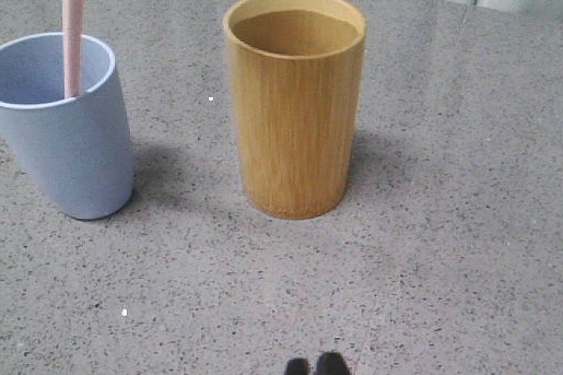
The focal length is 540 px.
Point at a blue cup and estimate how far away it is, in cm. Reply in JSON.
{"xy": [70, 142], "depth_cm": 31.6}
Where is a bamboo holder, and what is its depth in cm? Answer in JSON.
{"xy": [313, 122], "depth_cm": 31.8}
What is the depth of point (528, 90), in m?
0.506
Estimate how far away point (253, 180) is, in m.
0.376
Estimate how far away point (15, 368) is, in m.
0.310
